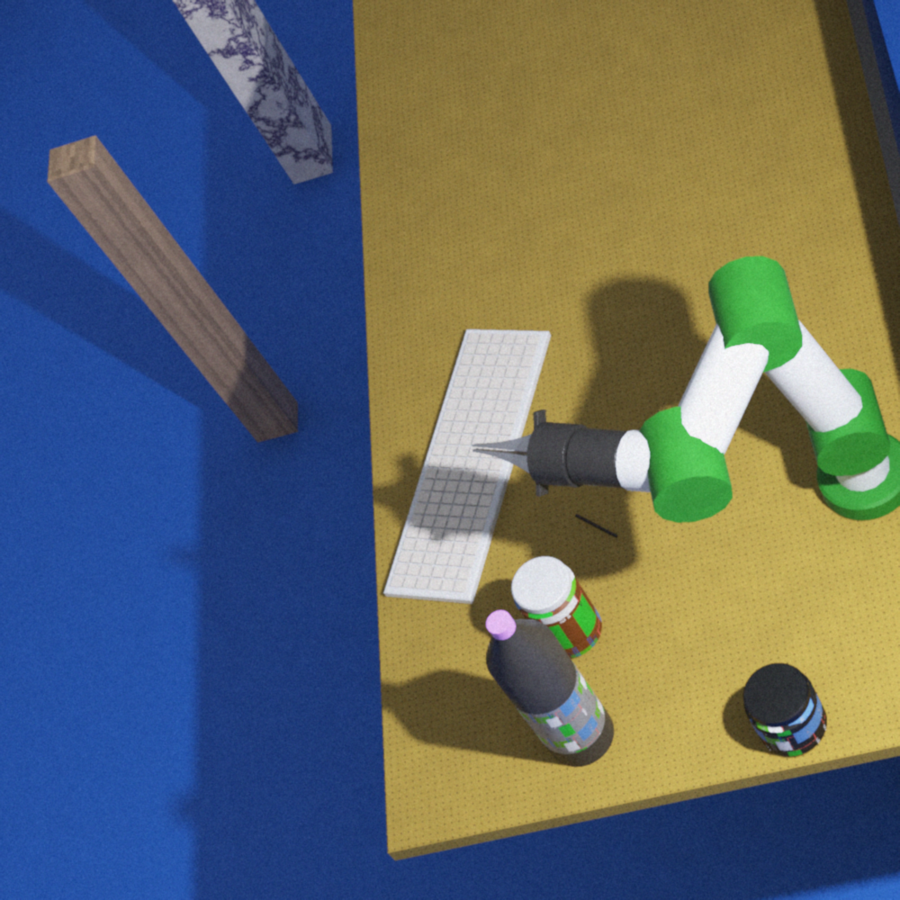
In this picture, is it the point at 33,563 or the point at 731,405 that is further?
the point at 33,563

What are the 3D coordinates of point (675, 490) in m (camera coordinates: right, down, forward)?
(0.250, 0.045, 2.332)

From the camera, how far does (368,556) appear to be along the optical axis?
12.682ft

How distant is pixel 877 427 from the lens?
2.536 m

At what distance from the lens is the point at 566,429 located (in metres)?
2.440

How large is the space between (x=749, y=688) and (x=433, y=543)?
0.555m

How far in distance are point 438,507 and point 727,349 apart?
0.661 meters

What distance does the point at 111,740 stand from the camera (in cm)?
385.3

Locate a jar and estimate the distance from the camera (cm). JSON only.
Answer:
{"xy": [784, 709], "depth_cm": 246.2}

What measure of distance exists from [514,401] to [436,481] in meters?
0.159

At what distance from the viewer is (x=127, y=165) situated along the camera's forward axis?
15.345 ft

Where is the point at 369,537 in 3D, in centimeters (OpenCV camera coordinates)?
(-14.9, 16.2, 388.8)

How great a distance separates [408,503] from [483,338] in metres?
0.273

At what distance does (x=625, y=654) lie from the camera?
2.689 m

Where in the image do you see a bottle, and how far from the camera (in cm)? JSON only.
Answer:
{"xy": [548, 689], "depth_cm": 246.7}

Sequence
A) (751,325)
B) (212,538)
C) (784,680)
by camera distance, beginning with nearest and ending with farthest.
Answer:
(751,325)
(784,680)
(212,538)

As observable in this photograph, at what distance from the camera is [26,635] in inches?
159.76

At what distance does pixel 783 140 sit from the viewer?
119.96 inches

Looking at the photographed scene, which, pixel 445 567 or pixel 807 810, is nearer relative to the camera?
pixel 445 567
